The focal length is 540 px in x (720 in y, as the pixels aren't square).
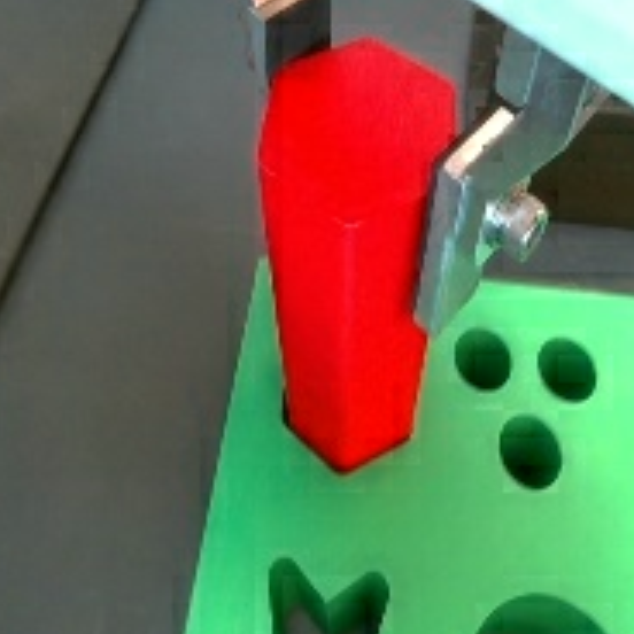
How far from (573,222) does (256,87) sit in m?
0.207

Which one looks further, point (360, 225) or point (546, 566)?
point (546, 566)

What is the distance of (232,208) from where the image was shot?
31.2 cm

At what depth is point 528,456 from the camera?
20.4 cm

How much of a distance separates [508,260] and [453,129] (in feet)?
0.587

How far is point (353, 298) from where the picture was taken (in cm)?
12.4

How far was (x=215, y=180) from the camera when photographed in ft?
1.060

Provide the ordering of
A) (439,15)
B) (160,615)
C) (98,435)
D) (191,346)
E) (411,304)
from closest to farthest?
(411,304) < (160,615) < (98,435) < (191,346) < (439,15)

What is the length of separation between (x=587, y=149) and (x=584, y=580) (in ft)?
0.551

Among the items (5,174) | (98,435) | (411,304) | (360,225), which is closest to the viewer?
(360,225)

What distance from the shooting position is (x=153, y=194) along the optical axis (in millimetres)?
320

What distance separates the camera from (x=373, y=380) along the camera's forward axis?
0.492 ft

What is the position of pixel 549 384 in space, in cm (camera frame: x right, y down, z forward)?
(9.7, 2.1, 22.2)

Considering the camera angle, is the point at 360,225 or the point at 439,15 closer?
the point at 360,225

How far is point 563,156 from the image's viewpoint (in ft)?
0.889

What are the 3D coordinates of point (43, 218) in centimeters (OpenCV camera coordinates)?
(-15.9, -4.3, 31.5)

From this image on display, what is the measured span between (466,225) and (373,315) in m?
0.029

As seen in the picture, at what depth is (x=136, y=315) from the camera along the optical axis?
282mm

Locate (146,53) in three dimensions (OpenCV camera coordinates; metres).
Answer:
(-0.120, -0.139, 0.383)

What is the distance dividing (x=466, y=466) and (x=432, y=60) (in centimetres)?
25.0

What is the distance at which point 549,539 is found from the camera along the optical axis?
0.173 meters

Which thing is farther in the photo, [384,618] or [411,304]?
[384,618]

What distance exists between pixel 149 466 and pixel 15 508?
5.9 cm
